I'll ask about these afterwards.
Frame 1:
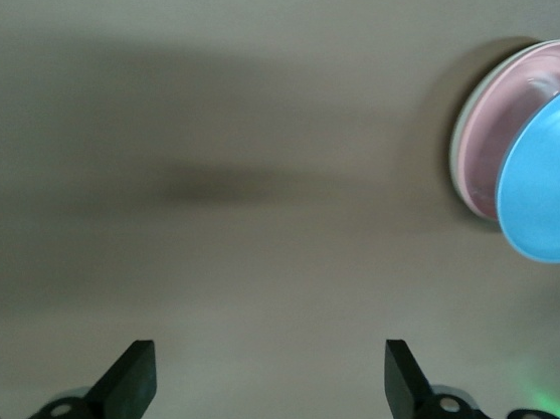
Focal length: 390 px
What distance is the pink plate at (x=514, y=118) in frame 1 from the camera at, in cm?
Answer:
38.7 cm
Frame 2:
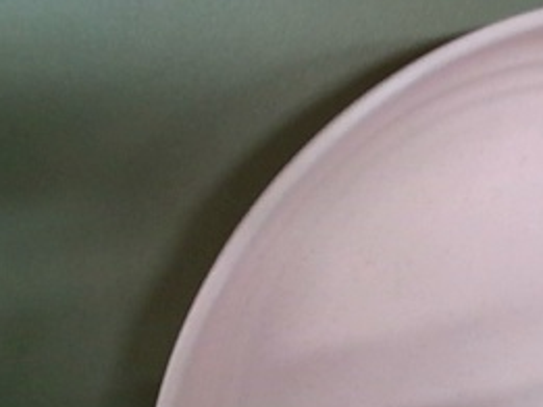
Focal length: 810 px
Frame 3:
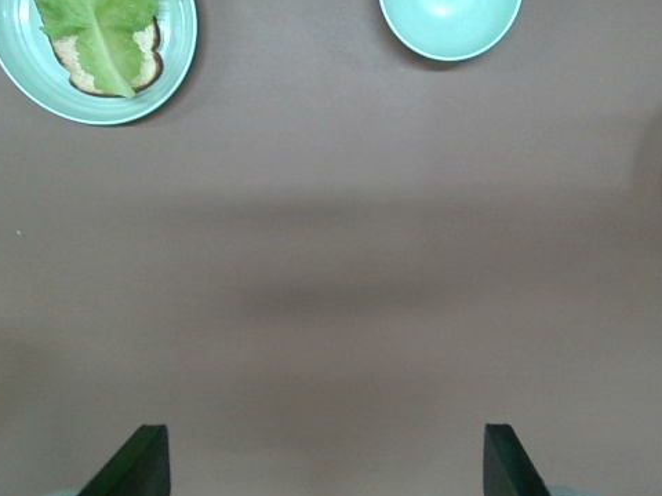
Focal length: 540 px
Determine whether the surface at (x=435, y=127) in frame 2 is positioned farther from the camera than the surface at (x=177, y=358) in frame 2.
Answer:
yes
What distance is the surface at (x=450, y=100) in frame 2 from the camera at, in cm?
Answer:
16.4 cm
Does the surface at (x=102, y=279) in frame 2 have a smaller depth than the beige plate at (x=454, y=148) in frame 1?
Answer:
yes
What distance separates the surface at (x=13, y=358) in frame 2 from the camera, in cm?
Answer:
16.1 cm
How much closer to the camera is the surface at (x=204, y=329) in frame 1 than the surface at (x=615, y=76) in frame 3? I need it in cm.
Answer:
8.4 cm
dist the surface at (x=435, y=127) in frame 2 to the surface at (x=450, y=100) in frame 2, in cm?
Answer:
0.6 cm
